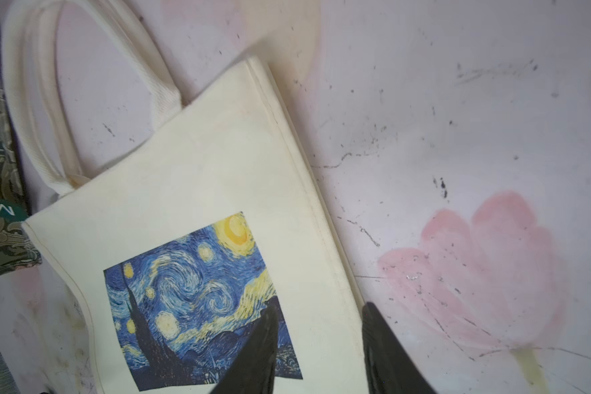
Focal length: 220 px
Measured at the fingertips, my distance to the bag @ column 208, row 159 is 152 mm.
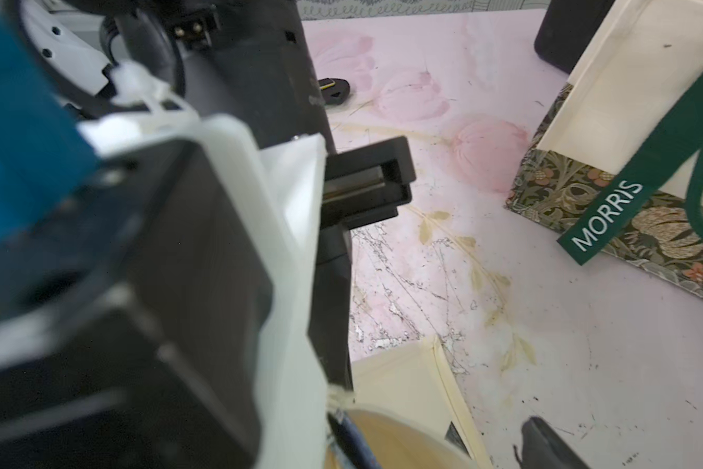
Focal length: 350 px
Measured at the fingertips, my distance to the green-handled bag @ column 679, row 96 is 312 mm.
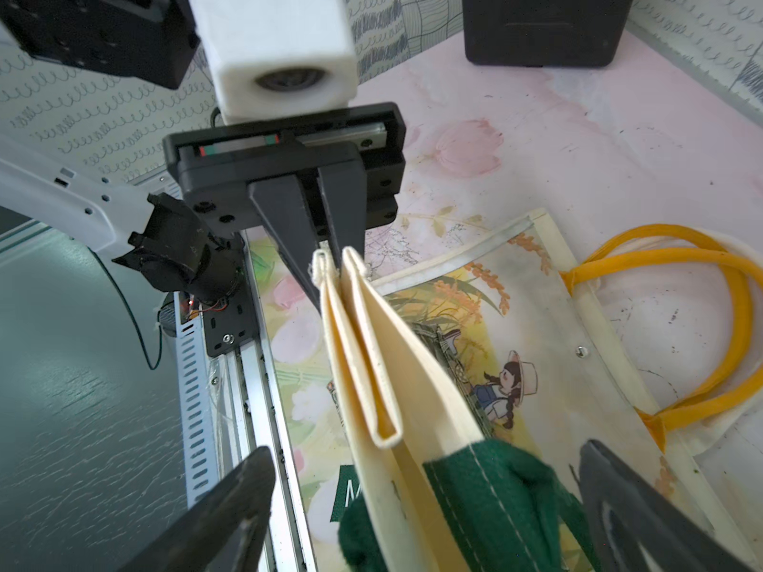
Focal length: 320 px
Measured at the fingertips, my distance to the green handle @ column 489, row 495 is 20 mm.
